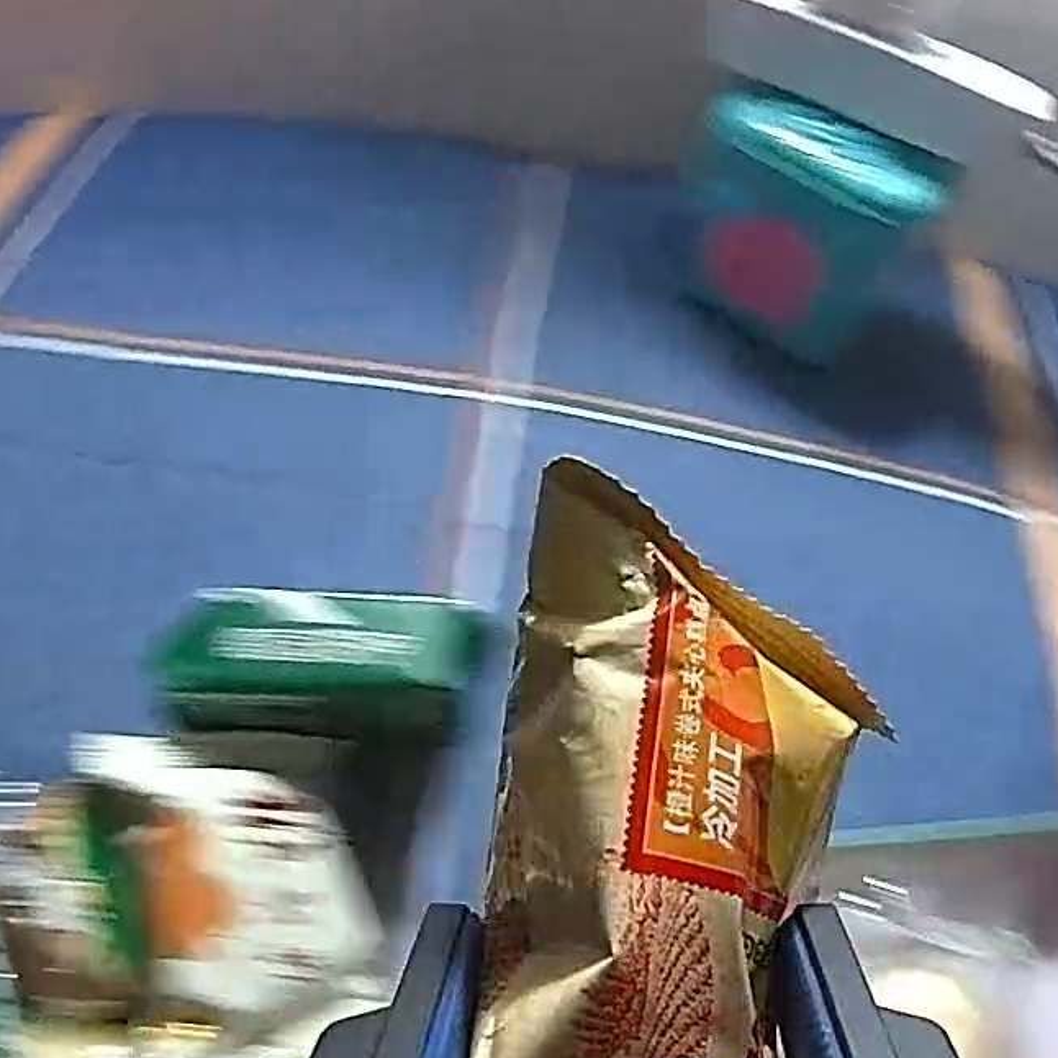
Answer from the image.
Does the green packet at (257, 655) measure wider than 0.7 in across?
yes
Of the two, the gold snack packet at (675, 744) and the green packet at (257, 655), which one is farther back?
The green packet, by depth.
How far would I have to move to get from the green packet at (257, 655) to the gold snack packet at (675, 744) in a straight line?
Looks like 13.8 cm.
